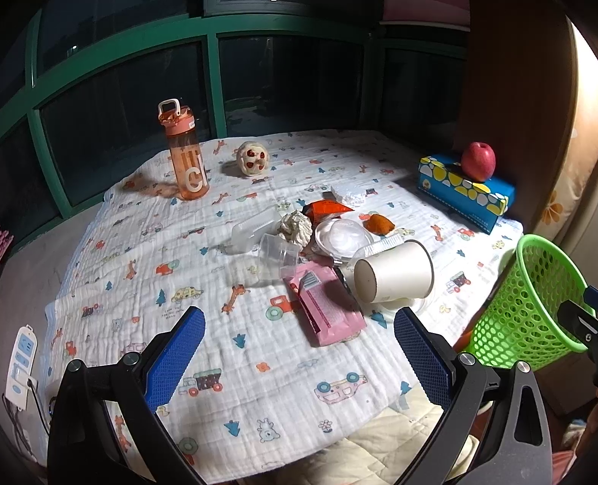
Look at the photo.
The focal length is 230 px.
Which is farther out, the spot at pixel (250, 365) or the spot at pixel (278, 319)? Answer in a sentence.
For the spot at pixel (250, 365) versus the spot at pixel (278, 319), the deeper object is the spot at pixel (278, 319).
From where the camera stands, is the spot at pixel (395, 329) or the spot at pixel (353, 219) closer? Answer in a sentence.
Between the spot at pixel (395, 329) and the spot at pixel (353, 219), the one closer to the camera is the spot at pixel (395, 329).
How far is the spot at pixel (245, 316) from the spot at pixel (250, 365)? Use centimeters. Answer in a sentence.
The segment joining the spot at pixel (245, 316) and the spot at pixel (250, 365) has a length of 6.8cm.
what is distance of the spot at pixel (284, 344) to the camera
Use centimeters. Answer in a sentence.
The photo places the spot at pixel (284, 344) at a depth of 25.2cm.
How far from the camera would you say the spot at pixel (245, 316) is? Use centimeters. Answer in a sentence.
Seen from the camera, the spot at pixel (245, 316) lies at a depth of 28.1cm.
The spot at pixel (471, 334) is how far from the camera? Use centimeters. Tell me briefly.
The spot at pixel (471, 334) sits 22.9cm from the camera.
